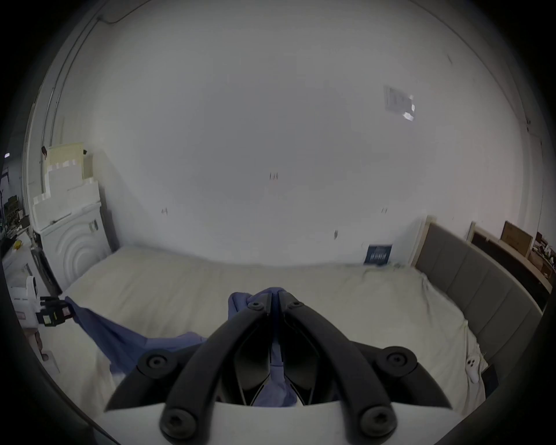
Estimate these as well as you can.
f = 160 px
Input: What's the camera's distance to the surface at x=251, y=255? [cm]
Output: 89.0cm
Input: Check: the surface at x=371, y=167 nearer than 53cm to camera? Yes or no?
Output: no
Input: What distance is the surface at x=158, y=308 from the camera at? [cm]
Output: 47.5cm
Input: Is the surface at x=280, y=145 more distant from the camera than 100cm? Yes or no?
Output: no
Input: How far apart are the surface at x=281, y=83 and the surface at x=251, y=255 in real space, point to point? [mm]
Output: 904mm
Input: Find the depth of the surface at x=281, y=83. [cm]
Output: 60.1cm
